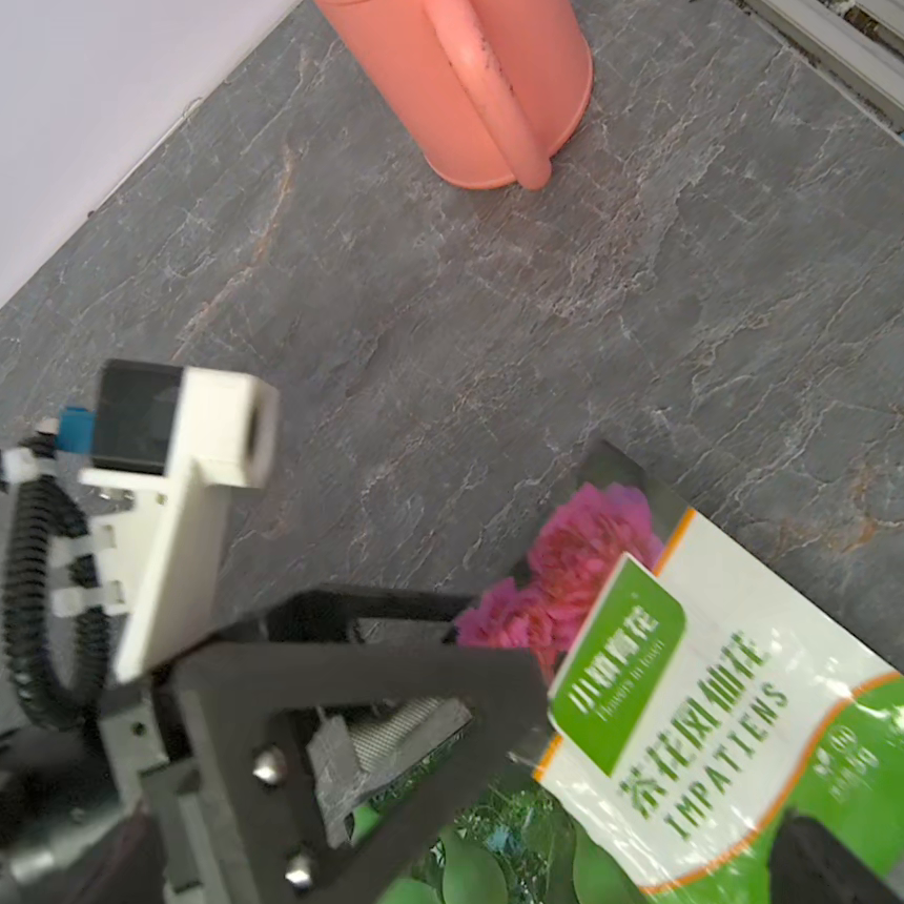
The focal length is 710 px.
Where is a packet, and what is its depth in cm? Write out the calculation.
Location: (731, 718)
Edges: (596, 841), (796, 591)
Size in pixels = √((796 - 596)² + (841 - 591)²) = 320 px
Real size ≈ 10.1 cm
Depth = focal length · real size / size in pixels = 710 · 10.1 / 320 = 22.4 cm
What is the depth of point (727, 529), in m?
0.26
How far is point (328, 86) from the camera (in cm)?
43.3
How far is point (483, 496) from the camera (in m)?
0.31
